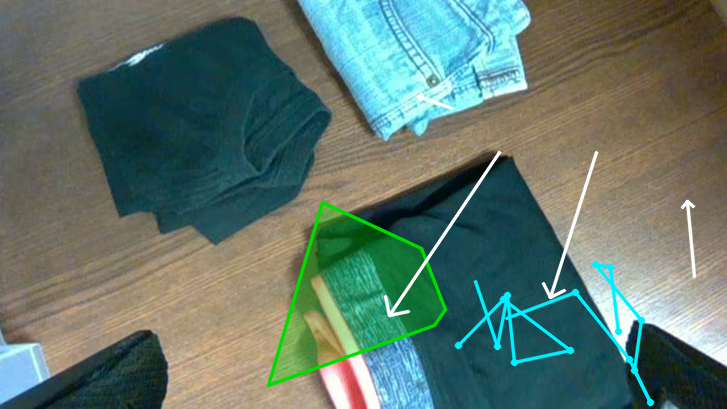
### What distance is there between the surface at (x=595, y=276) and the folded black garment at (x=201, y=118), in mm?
approx. 332 mm

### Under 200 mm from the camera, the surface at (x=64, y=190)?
nope

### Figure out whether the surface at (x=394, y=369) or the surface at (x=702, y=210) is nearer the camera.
the surface at (x=394, y=369)

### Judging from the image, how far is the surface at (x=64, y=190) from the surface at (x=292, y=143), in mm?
approx. 188 mm

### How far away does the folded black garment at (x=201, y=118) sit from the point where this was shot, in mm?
approx. 340 mm

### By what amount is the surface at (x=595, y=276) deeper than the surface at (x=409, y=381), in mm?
approx. 56 mm

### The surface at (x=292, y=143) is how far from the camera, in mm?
approx. 346 mm

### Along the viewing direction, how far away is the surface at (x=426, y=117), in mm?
approx. 349 mm

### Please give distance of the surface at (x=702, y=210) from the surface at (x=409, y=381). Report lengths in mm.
approx. 284 mm

